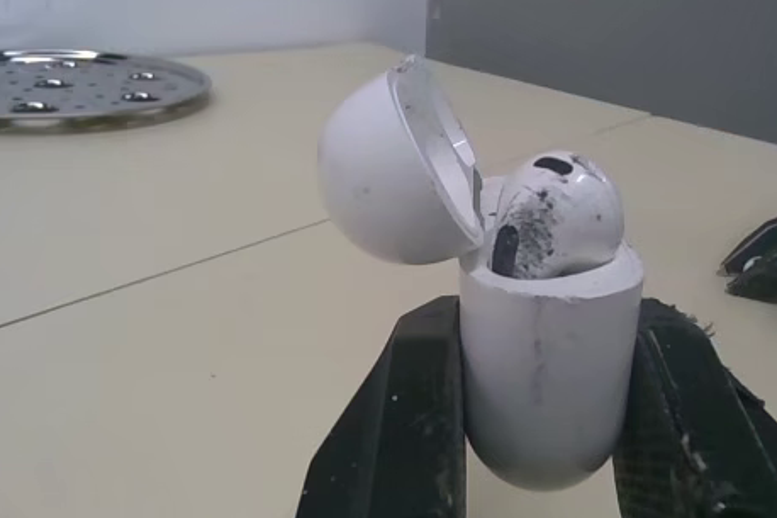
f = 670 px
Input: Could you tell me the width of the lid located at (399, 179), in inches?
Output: 0.7 in.
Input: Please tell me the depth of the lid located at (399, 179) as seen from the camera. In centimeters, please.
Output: 7.0 cm.
